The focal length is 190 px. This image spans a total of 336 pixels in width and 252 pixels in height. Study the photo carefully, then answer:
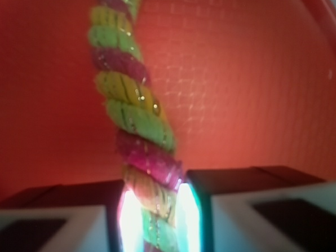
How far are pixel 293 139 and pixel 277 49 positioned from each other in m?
0.07

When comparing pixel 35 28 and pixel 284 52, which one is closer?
pixel 35 28

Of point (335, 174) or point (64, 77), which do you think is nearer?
point (64, 77)

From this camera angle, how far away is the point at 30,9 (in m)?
0.10

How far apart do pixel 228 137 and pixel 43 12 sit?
0.14 m

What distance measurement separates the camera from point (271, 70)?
13.0 cm

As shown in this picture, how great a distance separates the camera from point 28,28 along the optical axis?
102mm

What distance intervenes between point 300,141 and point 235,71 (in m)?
0.08

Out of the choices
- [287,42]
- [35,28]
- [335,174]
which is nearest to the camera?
[35,28]

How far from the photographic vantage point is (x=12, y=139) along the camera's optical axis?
112 millimetres

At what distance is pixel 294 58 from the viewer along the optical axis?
0.13 metres

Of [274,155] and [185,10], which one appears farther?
[274,155]

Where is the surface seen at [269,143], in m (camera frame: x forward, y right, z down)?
(0.141, 0.076, 0.013)

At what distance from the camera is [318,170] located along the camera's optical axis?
153 millimetres

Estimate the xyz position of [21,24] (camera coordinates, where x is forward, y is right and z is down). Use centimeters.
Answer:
(10.1, -8.9, -6.2)

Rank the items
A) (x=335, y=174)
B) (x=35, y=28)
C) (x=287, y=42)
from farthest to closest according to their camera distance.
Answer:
(x=335, y=174) → (x=287, y=42) → (x=35, y=28)

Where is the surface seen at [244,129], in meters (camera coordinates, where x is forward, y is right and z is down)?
(0.135, 0.055, 0.002)

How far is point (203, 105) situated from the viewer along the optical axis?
127mm

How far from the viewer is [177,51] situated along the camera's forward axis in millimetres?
118

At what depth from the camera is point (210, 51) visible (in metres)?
0.12

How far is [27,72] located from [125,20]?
0.07m

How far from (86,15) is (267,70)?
0.12 m

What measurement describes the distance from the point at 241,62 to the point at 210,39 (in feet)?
0.09
